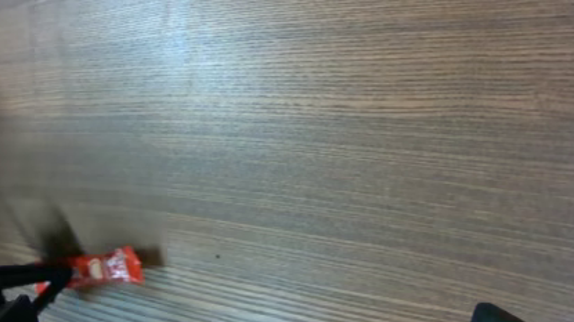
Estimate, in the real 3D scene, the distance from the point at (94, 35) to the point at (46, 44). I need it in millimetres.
60
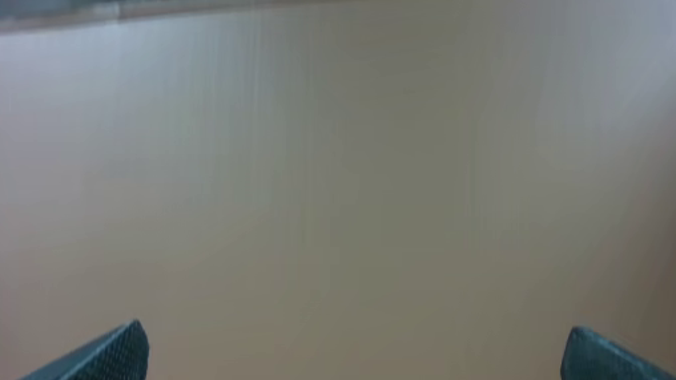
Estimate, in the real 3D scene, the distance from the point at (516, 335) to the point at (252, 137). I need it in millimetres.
500
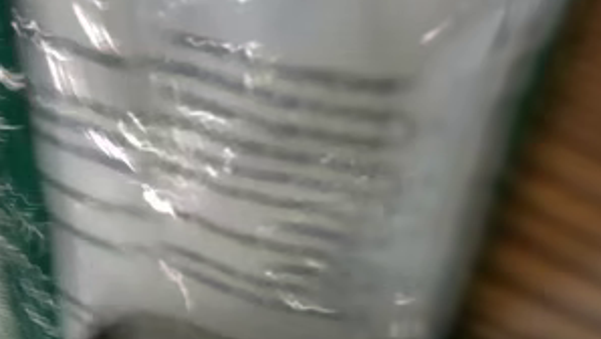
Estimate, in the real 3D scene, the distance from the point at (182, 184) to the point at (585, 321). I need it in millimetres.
52
